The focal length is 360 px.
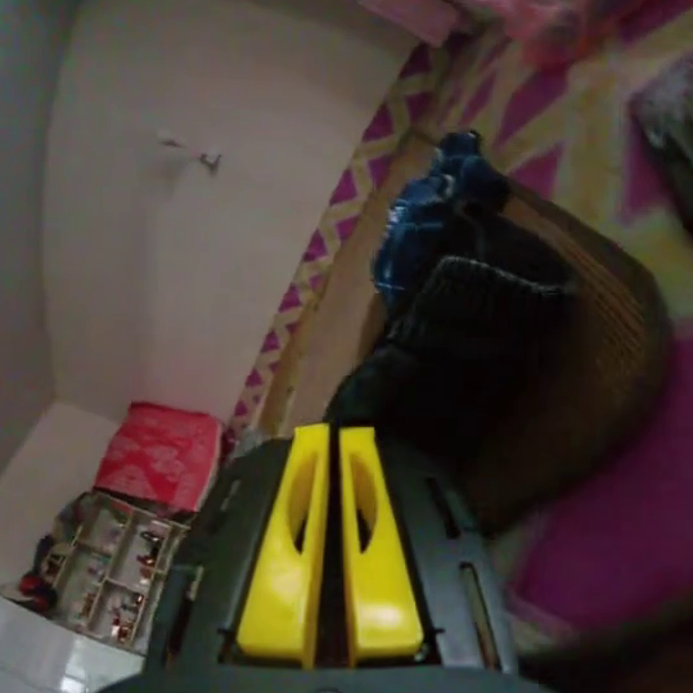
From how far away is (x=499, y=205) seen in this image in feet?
1.351

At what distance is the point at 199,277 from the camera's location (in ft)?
7.466

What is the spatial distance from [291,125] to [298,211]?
478mm

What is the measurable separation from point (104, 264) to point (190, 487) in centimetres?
184.4

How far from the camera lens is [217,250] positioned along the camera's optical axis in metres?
2.167

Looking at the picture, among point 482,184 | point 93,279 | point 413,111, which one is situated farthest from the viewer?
point 93,279

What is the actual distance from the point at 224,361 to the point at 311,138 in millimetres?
1684

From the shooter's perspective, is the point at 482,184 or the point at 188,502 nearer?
the point at 482,184

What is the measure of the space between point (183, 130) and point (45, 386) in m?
2.669

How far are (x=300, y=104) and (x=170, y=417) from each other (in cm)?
264.3

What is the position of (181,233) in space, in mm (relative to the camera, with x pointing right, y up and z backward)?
(-993, 734, -2099)

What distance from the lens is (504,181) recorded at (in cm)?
41.2

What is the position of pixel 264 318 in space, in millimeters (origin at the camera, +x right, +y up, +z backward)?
(-551, 201, -2446)

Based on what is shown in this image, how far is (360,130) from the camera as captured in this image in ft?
5.732

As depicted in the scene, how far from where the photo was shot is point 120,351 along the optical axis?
2.658 m

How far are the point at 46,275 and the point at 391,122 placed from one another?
8.521ft

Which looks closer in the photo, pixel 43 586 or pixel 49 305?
pixel 43 586

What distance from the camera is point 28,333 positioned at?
230.9 cm

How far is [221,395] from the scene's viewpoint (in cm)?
292.1

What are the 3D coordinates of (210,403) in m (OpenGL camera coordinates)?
(-1.179, -0.459, -2.985)

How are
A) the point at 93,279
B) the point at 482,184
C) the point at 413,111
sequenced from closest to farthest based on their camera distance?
the point at 482,184
the point at 413,111
the point at 93,279

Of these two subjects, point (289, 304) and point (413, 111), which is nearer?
point (413, 111)

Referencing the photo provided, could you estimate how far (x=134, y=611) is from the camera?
1.994 meters
